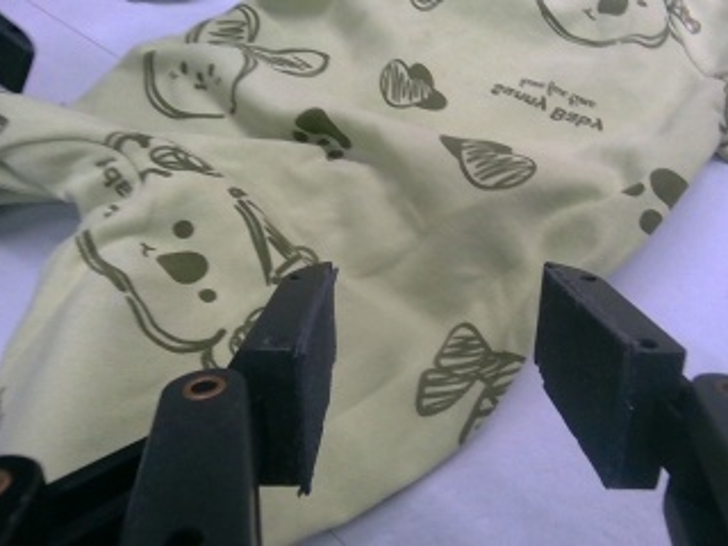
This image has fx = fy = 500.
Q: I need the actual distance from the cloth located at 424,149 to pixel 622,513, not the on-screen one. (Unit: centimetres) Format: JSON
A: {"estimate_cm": 13.3}
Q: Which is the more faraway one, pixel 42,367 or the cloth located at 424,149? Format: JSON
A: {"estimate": "cloth located at 424,149"}
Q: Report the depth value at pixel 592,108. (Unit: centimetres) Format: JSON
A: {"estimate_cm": 21.0}
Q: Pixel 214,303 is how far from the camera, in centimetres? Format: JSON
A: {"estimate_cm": 15.2}
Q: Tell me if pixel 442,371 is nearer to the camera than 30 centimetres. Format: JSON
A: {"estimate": true}
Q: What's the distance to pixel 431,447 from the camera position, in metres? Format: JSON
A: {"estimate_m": 0.148}
